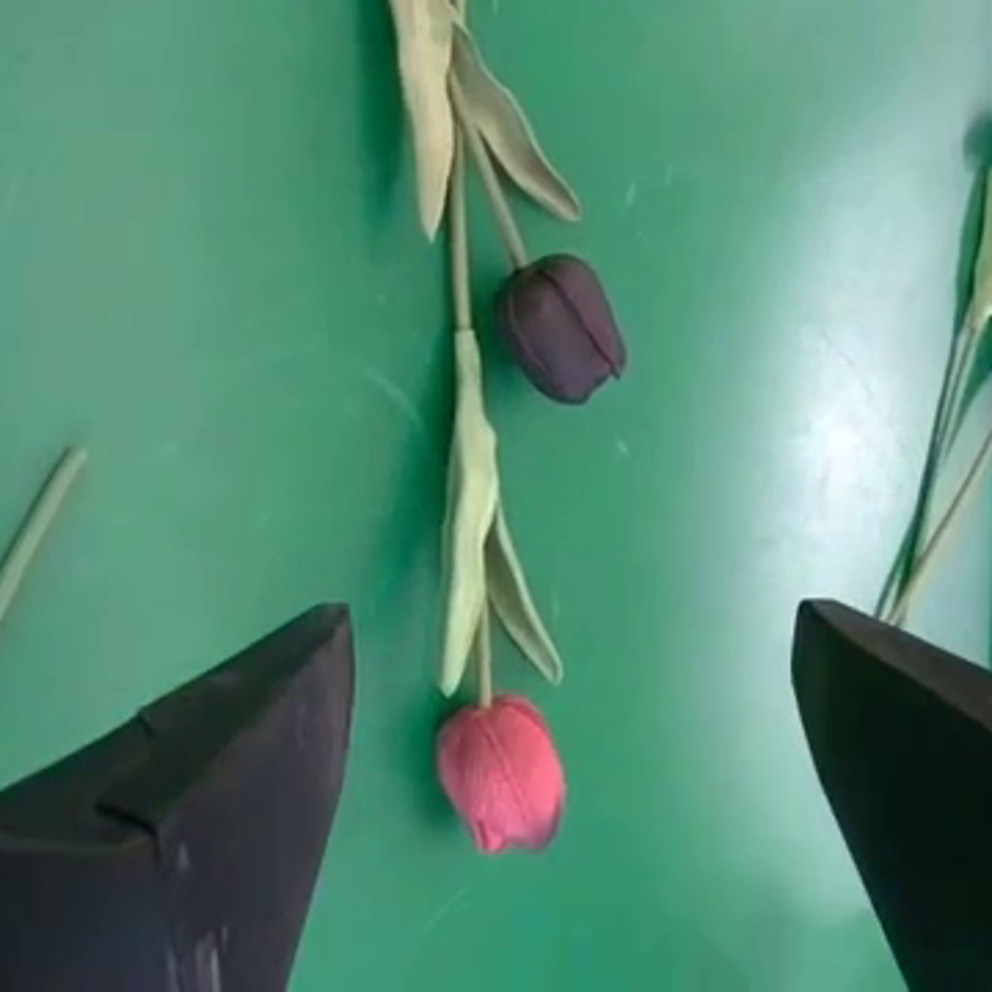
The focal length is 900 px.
**What's the grasp width for the black tulip @ (x=560, y=329)?**
About 33 millimeters.

**Length of the black tulip @ (x=560, y=329) (longest side)?**
About 46 millimeters.

**Not the pixel distance, the real one: how far is the maroon tulip @ (x=500, y=772) from the black tulip @ (x=560, y=329)?**
About 136 millimeters.

